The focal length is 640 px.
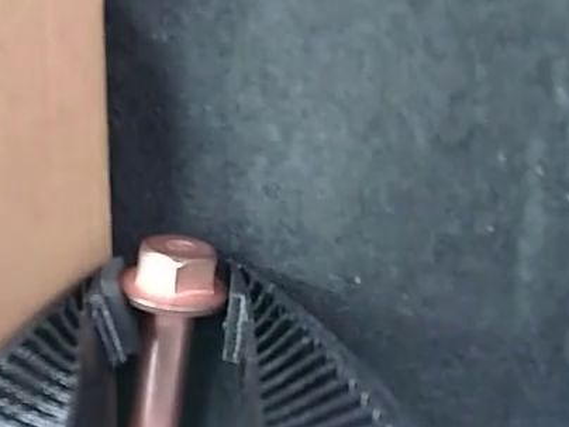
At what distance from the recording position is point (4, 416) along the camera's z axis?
0.278 feet

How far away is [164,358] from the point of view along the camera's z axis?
12.6 centimetres

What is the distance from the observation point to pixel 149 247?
0.125 meters

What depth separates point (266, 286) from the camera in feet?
0.386

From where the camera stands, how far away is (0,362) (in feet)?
0.300

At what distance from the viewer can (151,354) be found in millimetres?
125

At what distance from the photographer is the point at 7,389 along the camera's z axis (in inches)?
3.47

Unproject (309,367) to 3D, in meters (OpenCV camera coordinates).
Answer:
(0.004, 0.023, 0.098)

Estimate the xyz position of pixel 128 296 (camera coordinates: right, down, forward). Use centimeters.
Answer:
(-3.0, 1.6, 12.3)

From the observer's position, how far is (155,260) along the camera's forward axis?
0.402ft

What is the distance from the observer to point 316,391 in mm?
94
